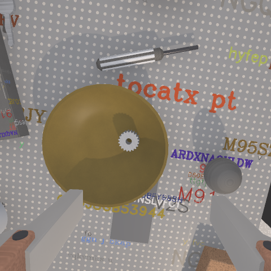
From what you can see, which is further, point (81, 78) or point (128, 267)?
point (128, 267)

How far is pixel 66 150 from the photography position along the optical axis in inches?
8.24

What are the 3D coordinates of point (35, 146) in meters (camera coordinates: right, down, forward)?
(-0.118, 0.013, 0.225)

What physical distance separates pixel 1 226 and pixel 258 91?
0.34 meters

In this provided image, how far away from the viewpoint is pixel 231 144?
0.683 ft

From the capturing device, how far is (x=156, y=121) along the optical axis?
0.18 metres

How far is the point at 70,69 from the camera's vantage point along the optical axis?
0.21 meters

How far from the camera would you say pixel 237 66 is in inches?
7.67

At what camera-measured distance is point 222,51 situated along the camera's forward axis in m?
0.19

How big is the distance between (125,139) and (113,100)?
0.04 meters

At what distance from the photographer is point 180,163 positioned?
0.709 feet

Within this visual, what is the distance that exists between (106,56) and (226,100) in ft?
0.48

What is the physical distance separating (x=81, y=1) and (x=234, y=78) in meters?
0.19

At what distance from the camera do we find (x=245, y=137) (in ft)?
0.68

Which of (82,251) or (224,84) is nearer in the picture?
(224,84)

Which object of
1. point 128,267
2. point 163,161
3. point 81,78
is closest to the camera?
point 163,161

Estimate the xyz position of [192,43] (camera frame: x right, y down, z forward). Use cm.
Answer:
(6.3, -10.1, 19.5)

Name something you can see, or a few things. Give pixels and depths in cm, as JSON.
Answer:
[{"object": "key", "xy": [7, 11], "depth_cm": 20.0}, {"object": "bowl", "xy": [96, 149], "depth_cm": 21.6}, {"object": "gear", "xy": [128, 144], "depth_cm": 20.0}, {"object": "ball", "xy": [222, 175], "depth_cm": 17.7}, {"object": "screwdriver", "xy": [137, 58], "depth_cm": 18.8}]
